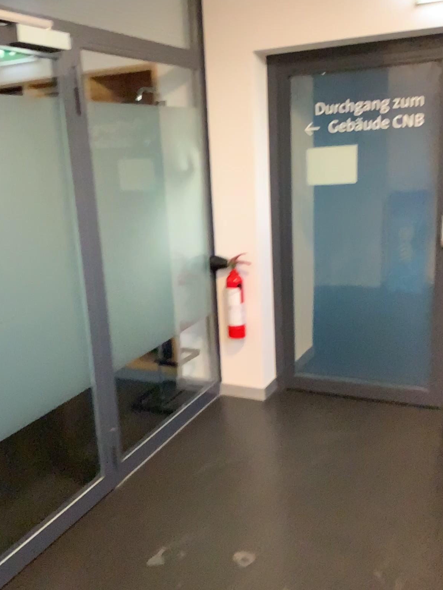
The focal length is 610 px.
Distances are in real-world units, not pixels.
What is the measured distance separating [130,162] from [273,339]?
146 centimetres

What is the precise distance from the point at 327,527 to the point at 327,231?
1.77m

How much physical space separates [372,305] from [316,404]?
27.4 inches

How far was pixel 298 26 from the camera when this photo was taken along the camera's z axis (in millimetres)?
3215

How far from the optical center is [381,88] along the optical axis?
11.0 ft

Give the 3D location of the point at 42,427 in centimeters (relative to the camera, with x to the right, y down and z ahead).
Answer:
(-107, 79, 363)

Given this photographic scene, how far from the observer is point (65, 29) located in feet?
7.95

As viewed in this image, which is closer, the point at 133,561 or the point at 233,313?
the point at 133,561

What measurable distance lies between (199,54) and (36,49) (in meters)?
1.43

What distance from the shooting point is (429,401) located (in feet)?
11.6

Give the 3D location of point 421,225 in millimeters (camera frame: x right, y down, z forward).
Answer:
(1109, -386, 3434)

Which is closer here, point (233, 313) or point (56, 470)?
point (56, 470)

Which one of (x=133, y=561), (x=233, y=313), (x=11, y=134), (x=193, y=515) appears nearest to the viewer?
(x=11, y=134)

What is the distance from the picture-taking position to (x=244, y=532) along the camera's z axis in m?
2.52

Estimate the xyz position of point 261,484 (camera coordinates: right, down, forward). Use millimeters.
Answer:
(188, 888, 2874)

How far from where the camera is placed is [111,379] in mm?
2858

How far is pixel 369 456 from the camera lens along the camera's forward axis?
3.09m

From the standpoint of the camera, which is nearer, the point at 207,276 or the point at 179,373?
the point at 207,276

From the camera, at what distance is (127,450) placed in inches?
126

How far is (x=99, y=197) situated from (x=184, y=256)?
118 cm

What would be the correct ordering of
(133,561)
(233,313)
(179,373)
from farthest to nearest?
(179,373), (233,313), (133,561)

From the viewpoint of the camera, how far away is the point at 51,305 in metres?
2.49

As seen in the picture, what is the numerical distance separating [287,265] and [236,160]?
0.74 meters
